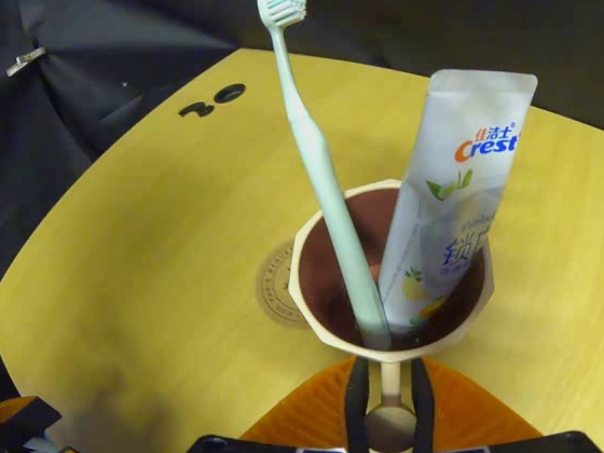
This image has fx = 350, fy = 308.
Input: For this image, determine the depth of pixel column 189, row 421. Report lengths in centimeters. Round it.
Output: 25
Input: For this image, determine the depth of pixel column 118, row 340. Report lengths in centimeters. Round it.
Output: 32
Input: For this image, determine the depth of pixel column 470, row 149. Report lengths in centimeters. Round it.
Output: 8
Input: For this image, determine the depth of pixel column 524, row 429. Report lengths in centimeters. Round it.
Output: 7
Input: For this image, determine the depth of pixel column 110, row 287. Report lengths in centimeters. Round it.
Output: 37
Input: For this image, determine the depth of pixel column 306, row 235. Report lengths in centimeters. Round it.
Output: 13
